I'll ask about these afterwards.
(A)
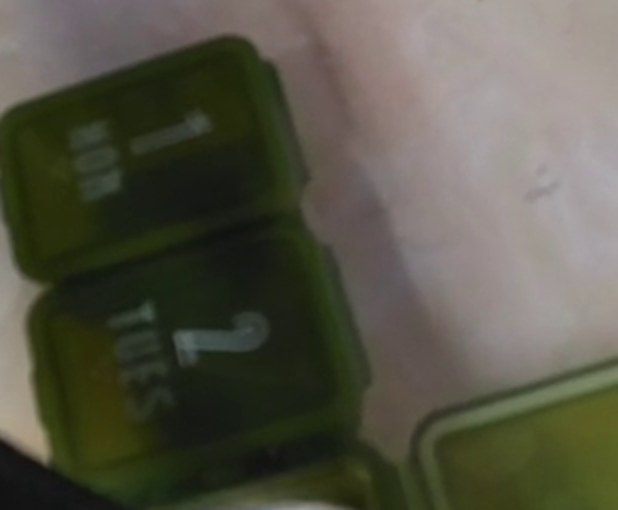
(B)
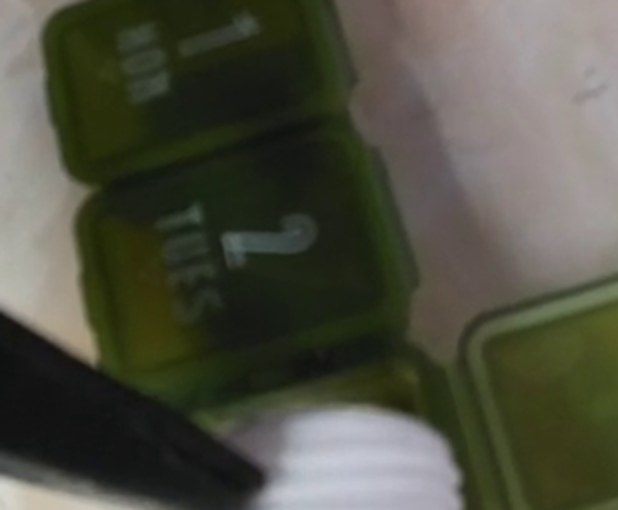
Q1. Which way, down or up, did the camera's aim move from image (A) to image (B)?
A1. down

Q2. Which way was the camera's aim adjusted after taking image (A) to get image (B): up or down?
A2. down

